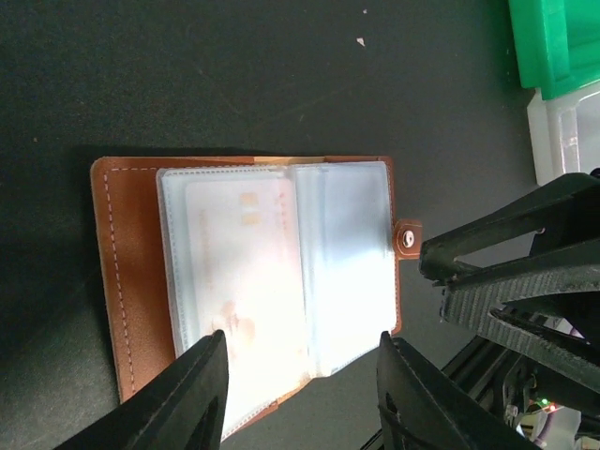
Is pixel <507, 181> or pixel <577, 375> the nearer one?
[a] pixel <507, 181> [b] pixel <577, 375>
Answer:
b
Find how much deeper pixel <300, 437> is than pixel <111, 404> in this image.
[a] 1.7 cm [b] 0.9 cm [c] 5.8 cm [d] 3.1 cm
Answer:
c
Could you estimate how far pixel <484, 173> is from the camera?
[a] 9.2 cm [b] 17.2 cm [c] 4.9 cm [d] 32.0 cm
Answer:
d
